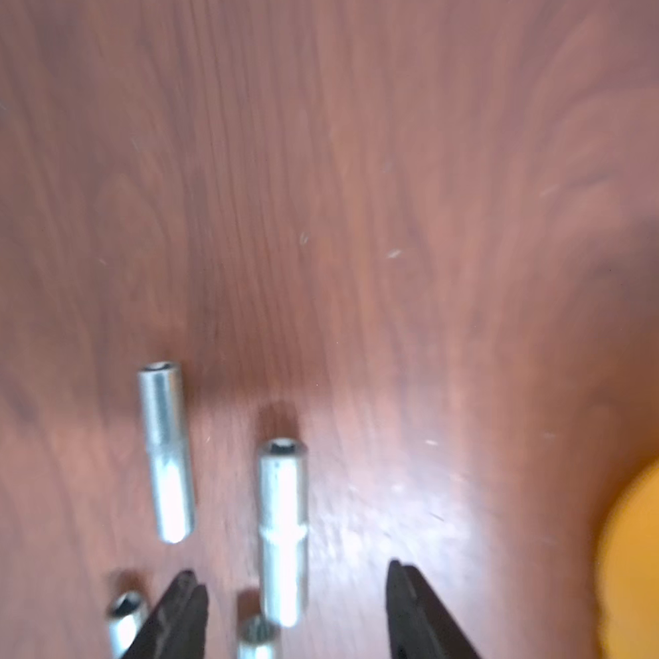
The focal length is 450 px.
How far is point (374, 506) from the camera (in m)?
0.140
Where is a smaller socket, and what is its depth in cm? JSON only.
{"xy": [260, 634], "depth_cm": 13.9}
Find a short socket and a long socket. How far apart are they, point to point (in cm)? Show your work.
Short socket: pixel (282, 464), depth: about 12.4 cm
Long socket: pixel (162, 376), depth: about 12.1 cm
Difference across the image: about 4.0 cm
Depth difference = 12.4 - 12.1 = 0.3 cm
Distance = sqrt(difference across the image^2 + depth difference^2) = sqrt(4.0^2 + 0.3^2) = 4.0 cm
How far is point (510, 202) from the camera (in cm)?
12.8
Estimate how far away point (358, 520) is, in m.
0.141
